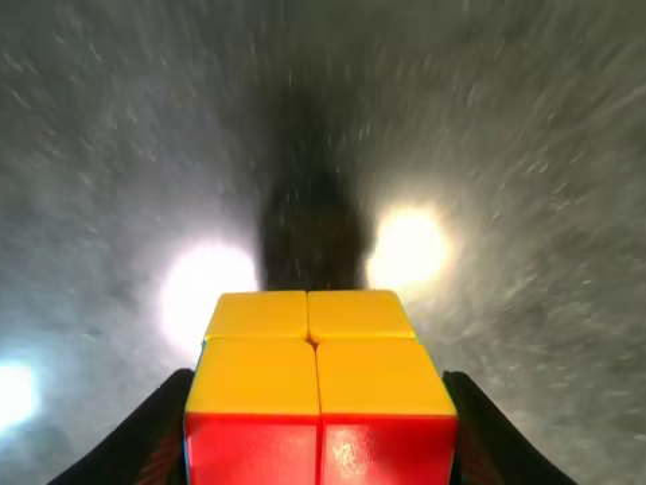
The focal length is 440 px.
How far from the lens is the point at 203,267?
157 millimetres

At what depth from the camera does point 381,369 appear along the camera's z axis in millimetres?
85

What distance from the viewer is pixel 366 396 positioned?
0.078m

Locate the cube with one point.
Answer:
(310,384)

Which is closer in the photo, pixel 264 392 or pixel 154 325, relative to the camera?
pixel 264 392

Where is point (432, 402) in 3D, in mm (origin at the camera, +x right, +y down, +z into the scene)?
(20, 30, 83)

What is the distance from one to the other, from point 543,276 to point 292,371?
11.2 centimetres

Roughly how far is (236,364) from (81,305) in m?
0.106

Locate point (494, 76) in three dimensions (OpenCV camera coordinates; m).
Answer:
(0.052, -0.051, 0.139)

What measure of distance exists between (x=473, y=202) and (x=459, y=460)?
9.5 centimetres

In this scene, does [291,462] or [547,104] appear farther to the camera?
[547,104]

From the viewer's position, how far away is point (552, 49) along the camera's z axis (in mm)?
137

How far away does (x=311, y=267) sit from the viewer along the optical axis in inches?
6.19

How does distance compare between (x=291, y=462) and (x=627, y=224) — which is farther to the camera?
(x=627, y=224)

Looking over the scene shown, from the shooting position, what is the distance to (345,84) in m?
0.139

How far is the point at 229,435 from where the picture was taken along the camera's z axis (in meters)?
0.073

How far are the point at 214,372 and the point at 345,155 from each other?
0.287ft

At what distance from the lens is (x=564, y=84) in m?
0.140
